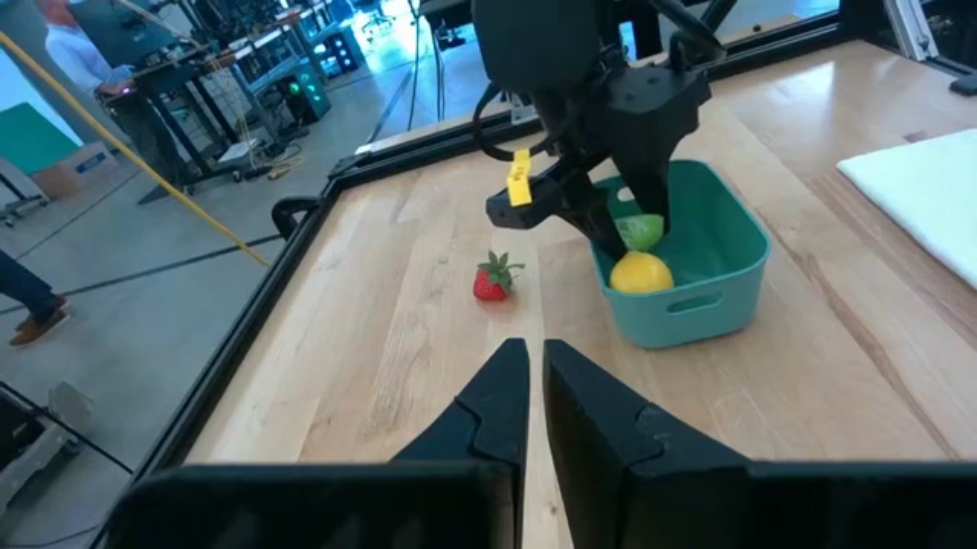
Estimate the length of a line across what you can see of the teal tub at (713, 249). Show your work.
Actual size ≈ 11.9 cm
Edges: (621, 334), (744, 207)
Size in the image = √((744 - 621)² + (334 - 207)²) = 177 px
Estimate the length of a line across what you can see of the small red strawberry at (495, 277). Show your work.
Actual size ≈ 4.3 cm
Edges: (484, 299), (507, 255)
Size in the image = √((507 - 484)² + (299 - 255)²) = 50 px
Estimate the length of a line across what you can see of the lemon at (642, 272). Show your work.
Actual size ≈ 4.0 cm
Edges: (611, 272), (669, 272)
Size in the image = 669 - 611 = 58 px
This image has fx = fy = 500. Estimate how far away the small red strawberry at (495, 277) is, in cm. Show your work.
Depth = focal length · actual size / size in the image = 500 · 4.3 / 50 = 43.0 cm
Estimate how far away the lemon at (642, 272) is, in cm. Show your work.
Depth = focal length · actual size / size in the image = 500 · 4.0 / 58 = 34.5 cm
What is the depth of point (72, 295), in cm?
311.0
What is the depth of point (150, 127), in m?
3.537
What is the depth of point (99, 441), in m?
1.807
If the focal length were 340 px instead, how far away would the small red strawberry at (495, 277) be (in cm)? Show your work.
Depth = focal length · actual size / size in the image = 340 · 4.3 / 50 = 29.2 cm
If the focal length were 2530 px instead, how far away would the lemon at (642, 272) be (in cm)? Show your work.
Depth = focal length · actual size / size in the image = 2530 · 4.0 / 58 = 174.5 cm
